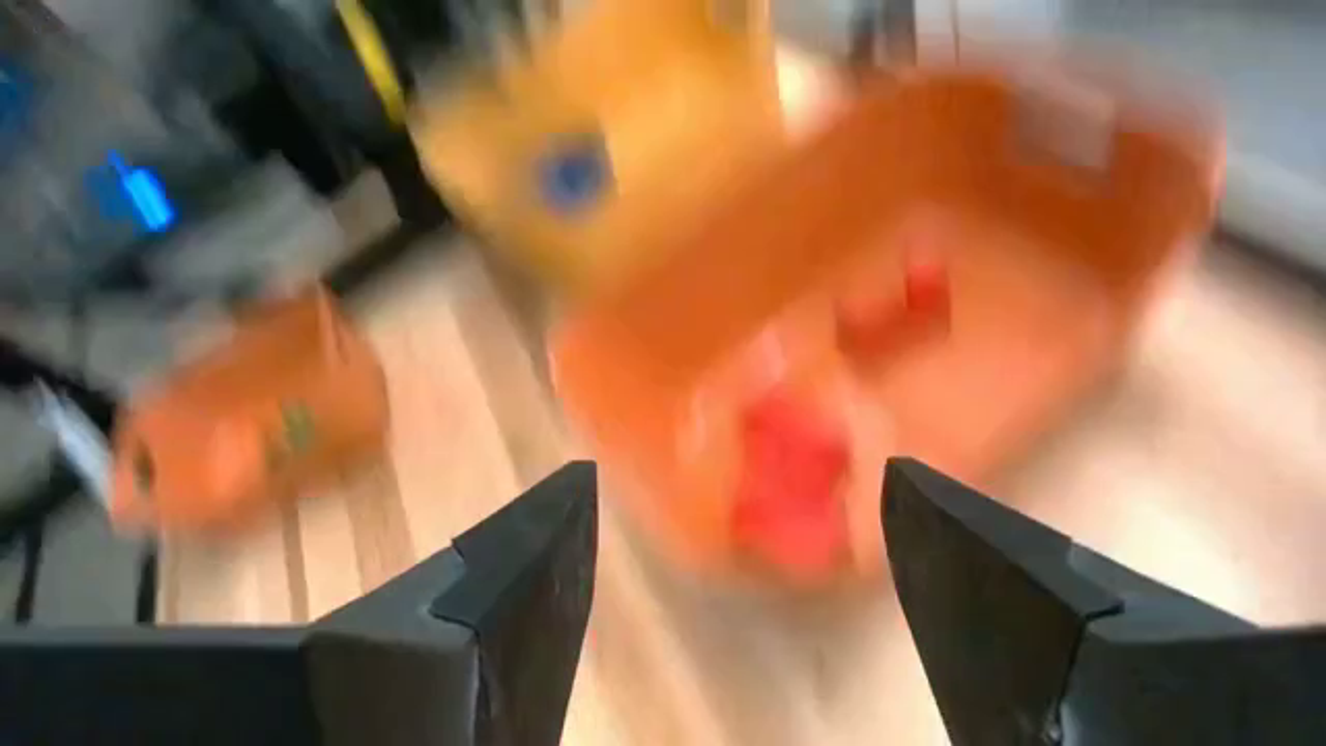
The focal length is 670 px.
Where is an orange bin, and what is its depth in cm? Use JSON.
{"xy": [245, 432], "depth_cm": 61.0}
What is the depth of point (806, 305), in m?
0.42
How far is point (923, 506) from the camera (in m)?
0.09
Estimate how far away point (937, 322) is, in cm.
38.8
